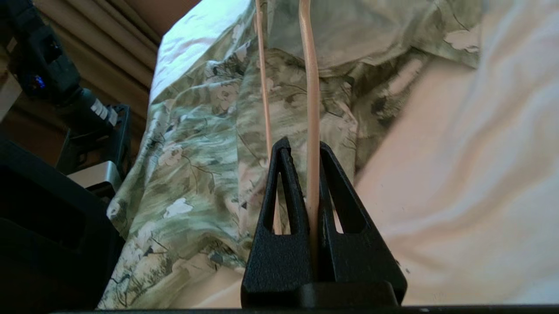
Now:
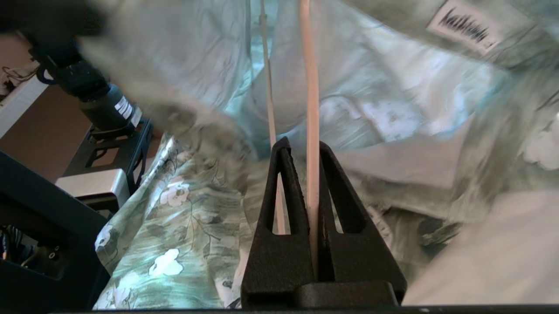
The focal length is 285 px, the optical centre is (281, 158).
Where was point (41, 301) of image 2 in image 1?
[68, 270]
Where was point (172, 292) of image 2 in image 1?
[190, 221]
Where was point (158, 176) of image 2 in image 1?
[149, 154]
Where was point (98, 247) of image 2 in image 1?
[111, 216]
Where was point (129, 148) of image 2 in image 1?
[112, 145]
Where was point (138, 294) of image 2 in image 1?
[160, 230]
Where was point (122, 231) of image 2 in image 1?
[129, 201]
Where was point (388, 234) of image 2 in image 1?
[351, 122]
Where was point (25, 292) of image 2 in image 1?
[53, 261]
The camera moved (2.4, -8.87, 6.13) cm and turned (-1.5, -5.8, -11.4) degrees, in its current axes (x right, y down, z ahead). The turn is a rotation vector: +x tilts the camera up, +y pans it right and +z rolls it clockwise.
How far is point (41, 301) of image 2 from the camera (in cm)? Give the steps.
Match in image 1: (68, 270)
Lens distortion: small
With the camera's turn undone = (68, 270) rotated by (1.5, 5.8, 11.4) degrees = (96, 216)
Shift in y = 216 - 301 = -85 px
Pixels from centre = 216 - 158 = 58 px
Depth = (focal length * move down - pixels from centre * move ahead) / shift = (285 * (-8.87) - 58 * 6.13) / (-85) = (-2527.95 - 355.54) / (-85) = -2883.49 / (-85) = 33.9 cm
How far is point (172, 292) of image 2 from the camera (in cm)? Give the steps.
Match in image 1: (190, 221)
Lens distortion: small
With the camera's turn undone = (190, 221) rotated by (1.5, 5.8, 11.4) degrees = (212, 196)
Shift in y = 196 - 292 = -96 px
Pixels from centre = 196 - 158 = 38 px
Depth = (focal length * move down - pixels from centre * move ahead) / shift = (285 * (-8.87) - 38 * 6.13) / (-96) = (-2527.95 - 232.94) / (-96) = -2760.89 / (-96) = 28.8 cm
